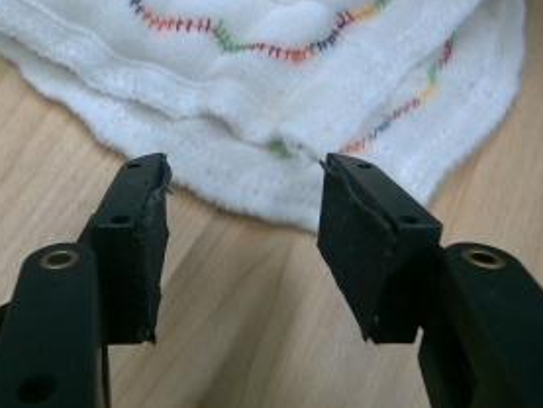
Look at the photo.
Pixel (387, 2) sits 15.7 centimetres from the camera.
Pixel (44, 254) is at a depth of 6.9 centimetres.
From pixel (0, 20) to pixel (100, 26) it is 3.5 centimetres.
